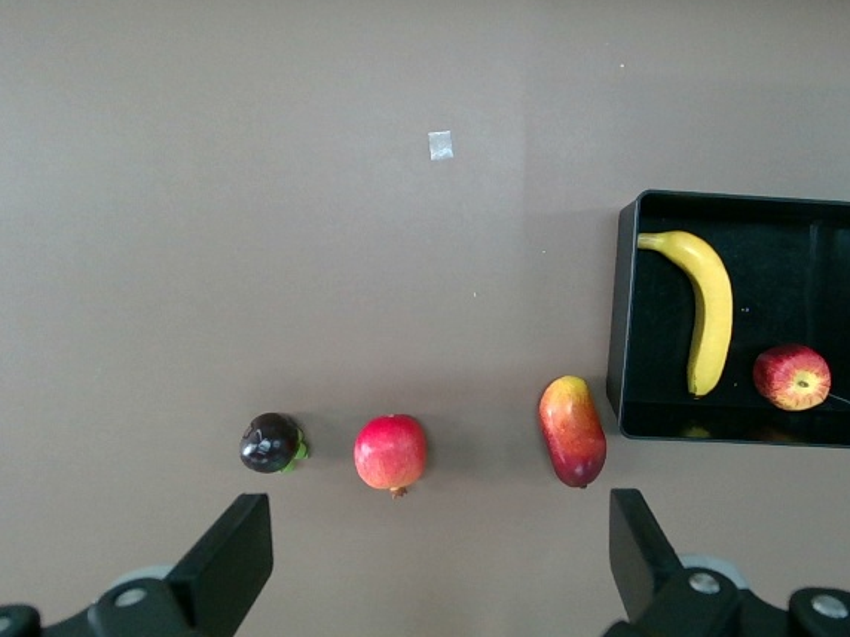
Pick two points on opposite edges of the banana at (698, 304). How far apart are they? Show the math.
Actual size ≈ 16.3 cm
Edges: (672, 230), (722, 371)
Size in the image = √((722 - 672)² + (371 - 230)²) = 150 px
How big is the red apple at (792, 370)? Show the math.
Actual size ≈ 7.0 cm
Edges: (792, 343), (792, 410)
Size in the image = 410 - 343 = 67 px
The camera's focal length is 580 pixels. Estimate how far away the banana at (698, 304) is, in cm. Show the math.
Depth = focal length · actual size / size in the image = 580 · 16.3 / 150 = 63.0 cm
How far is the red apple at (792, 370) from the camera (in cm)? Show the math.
Depth = focal length · actual size / size in the image = 580 · 7.0 / 67 = 60.6 cm
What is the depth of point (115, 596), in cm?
10.3
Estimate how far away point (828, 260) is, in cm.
64.8
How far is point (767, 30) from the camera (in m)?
0.623
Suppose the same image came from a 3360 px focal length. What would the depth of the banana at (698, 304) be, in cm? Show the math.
Depth = focal length · actual size / size in the image = 3360 · 16.3 / 150 = 365.1 cm
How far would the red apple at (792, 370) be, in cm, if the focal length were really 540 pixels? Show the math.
Depth = focal length · actual size / size in the image = 540 · 7.0 / 67 = 56.4 cm
